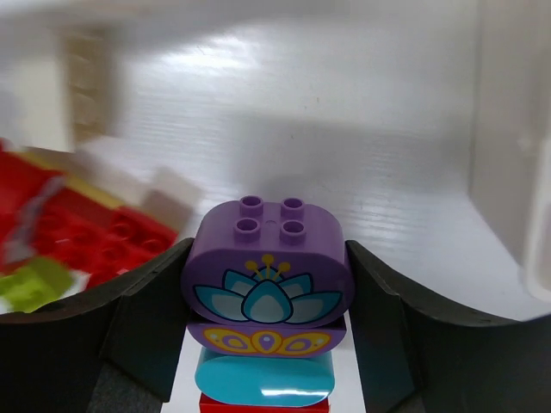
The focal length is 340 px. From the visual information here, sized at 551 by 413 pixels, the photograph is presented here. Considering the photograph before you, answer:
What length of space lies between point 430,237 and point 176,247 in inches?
5.36

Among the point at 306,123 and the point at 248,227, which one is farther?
the point at 306,123

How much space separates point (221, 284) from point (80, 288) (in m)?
0.147

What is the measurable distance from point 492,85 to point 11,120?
227 mm

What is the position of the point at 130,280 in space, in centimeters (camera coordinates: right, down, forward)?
(-4.4, 2.2, 9.6)

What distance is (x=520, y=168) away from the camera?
0.399ft

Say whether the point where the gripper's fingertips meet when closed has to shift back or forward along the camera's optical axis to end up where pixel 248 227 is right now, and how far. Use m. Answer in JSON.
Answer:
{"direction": "back", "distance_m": 0.029}

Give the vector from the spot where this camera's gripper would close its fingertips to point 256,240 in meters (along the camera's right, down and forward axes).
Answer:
(-0.003, -0.007, -0.035)

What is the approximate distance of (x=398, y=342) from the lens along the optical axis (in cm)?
7.6

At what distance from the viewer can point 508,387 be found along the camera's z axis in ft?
0.147

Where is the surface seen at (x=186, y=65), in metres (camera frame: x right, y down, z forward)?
(-0.045, -0.064, 0.156)

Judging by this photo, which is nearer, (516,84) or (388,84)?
(516,84)

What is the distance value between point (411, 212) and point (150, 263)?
5.31 inches

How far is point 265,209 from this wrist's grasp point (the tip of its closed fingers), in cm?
2.5

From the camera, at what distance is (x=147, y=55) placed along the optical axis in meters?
0.155

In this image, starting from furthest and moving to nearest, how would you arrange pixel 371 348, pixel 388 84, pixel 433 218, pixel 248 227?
pixel 433 218 → pixel 388 84 → pixel 248 227 → pixel 371 348

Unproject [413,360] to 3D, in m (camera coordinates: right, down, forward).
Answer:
(0.026, 0.032, 0.068)

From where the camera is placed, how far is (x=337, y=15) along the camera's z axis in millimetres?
145

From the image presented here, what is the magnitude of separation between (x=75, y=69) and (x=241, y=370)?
0.477ft

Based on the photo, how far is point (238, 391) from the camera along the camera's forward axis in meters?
0.150

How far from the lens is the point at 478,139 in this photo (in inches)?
6.29

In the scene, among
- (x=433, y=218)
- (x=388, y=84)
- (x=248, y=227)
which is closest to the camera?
(x=248, y=227)

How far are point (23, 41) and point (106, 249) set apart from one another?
0.305 feet

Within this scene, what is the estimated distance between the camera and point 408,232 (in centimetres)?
18.8

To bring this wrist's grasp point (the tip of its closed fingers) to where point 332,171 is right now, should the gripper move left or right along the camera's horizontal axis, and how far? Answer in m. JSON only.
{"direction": "right", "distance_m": 0.031}

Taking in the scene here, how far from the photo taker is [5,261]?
0.514 feet

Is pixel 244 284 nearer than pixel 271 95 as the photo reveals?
Yes
